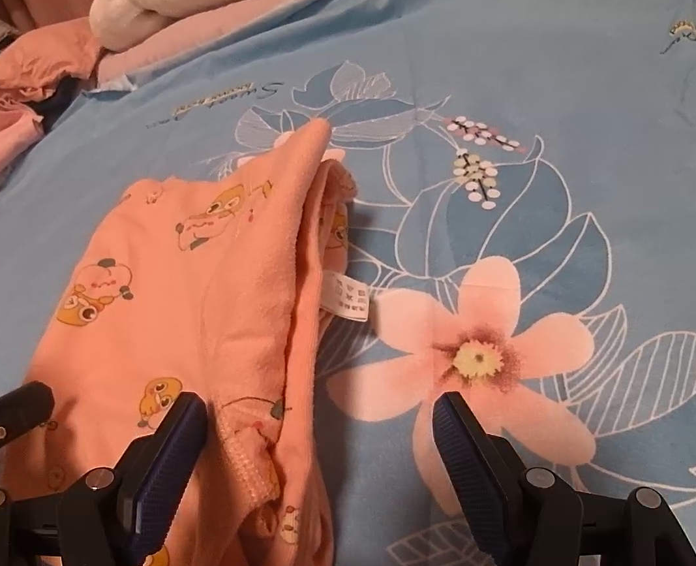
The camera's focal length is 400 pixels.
Tell me: the spot at <241, 410> or the spot at <541, 25>, which is nearer the camera?
A) the spot at <241, 410>
B) the spot at <541, 25>
A)
please estimate depth for the spot at <594, 151>
A) 102.5cm
B) 46.8cm
C) 9.8cm
D) 21.4cm
D)
Depth of the spot at <29, 450> from the viewer?
A) 26.5cm
B) 13.3cm
C) 105.0cm
D) 52.8cm
B)
If I'm looking through this camera, how far away is the spot at <294, 505>?
A) 82.4cm
B) 10.1cm
C) 40.9cm
D) 20.3cm
B)
